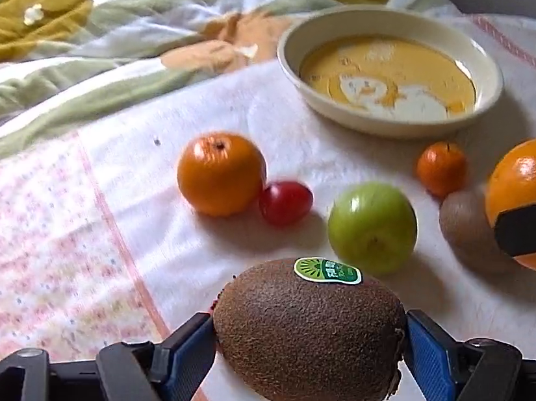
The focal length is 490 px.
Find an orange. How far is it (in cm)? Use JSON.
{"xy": [221, 170], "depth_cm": 28.8}
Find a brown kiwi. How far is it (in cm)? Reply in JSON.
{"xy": [318, 349], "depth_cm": 12.1}
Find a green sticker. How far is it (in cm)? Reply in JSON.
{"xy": [315, 270], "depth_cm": 13.8}
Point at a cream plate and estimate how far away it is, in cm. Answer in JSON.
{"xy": [351, 21], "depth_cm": 45.8}
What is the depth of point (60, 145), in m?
0.35
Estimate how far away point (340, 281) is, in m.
0.13
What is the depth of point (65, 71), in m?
0.71
